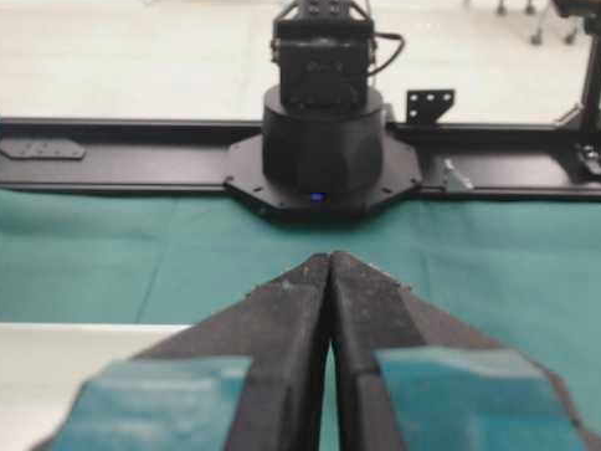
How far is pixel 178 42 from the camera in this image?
158.38 inches

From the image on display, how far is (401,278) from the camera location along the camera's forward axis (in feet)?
2.278

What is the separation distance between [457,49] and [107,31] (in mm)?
1800

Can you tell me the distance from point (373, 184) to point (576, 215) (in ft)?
0.682

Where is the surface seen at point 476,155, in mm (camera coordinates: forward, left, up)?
(922, -205, 81)

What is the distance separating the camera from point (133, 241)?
0.750 m

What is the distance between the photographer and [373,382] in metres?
0.090

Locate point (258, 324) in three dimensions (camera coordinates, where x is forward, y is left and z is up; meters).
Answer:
(0.116, 0.006, -0.015)

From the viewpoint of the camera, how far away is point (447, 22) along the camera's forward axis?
14.049 feet

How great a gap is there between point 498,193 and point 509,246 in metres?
0.093

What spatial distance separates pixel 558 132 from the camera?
95.4 centimetres

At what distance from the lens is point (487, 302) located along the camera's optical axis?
2.178 ft

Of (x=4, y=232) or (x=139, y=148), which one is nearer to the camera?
(x=4, y=232)

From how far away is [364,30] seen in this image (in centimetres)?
73.6

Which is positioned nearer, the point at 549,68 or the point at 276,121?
the point at 276,121

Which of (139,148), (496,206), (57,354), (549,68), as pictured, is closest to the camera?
(57,354)

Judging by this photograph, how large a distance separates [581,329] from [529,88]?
298.3cm

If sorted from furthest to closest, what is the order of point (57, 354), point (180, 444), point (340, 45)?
point (340, 45), point (57, 354), point (180, 444)

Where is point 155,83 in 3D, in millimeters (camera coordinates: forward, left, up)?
(3476, 630, 617)

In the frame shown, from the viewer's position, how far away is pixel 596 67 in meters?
0.919

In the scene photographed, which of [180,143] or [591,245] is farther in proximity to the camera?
[180,143]

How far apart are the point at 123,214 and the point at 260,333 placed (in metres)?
0.699

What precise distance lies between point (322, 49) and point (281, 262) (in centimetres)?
20.2
